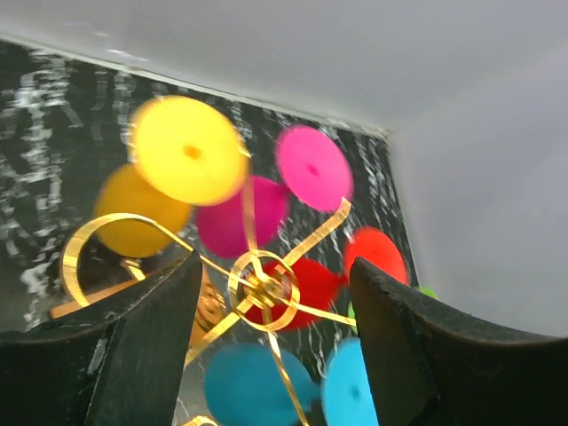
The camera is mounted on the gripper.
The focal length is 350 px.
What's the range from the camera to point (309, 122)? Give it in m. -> 0.839 m
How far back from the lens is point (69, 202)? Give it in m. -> 0.480 m
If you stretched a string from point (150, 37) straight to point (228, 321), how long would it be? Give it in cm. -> 52.4 cm
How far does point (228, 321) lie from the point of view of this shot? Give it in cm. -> 23.2 cm
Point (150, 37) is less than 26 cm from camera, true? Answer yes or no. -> no
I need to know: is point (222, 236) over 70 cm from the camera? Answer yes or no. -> no
